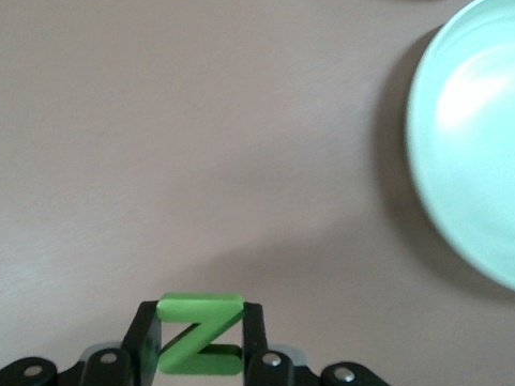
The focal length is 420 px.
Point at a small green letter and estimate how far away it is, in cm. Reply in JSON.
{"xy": [212, 313], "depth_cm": 14.8}
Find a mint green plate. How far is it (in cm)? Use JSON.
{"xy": [485, 123], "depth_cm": 27.2}
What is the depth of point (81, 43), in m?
0.260
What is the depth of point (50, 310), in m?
0.244
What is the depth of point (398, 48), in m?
0.278
